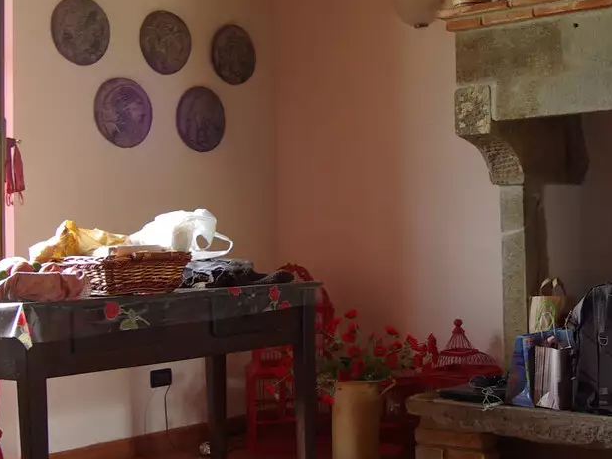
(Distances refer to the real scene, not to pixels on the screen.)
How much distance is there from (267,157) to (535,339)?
2.47m

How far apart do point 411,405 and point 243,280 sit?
84 cm

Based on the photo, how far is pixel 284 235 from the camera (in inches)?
231

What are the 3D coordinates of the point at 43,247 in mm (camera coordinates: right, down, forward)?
(-941, 64, 3707)

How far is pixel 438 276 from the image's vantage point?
5186 mm

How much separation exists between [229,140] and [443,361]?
1718mm

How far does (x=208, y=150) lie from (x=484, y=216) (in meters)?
1.55

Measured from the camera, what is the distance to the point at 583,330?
3.61 metres

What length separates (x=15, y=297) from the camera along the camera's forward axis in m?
3.31

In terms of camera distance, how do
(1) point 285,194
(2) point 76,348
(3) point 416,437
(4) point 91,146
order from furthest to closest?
(1) point 285,194, (4) point 91,146, (3) point 416,437, (2) point 76,348

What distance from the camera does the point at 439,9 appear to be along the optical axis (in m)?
5.14

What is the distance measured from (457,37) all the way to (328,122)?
5.47 feet

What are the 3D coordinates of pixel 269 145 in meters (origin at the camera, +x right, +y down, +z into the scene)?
(-0.20, -0.49, 5.87)

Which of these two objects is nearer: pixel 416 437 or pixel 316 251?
pixel 416 437

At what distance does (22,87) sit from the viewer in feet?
15.5

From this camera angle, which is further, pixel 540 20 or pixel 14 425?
pixel 14 425

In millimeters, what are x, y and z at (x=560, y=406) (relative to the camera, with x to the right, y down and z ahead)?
(937, 650, 3653)

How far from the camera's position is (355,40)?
5.51m

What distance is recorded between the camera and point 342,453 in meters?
4.70

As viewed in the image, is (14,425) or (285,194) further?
(285,194)

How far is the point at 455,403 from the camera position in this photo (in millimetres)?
3893

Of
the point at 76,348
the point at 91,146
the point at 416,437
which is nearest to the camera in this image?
the point at 76,348

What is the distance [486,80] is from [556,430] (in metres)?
1.41
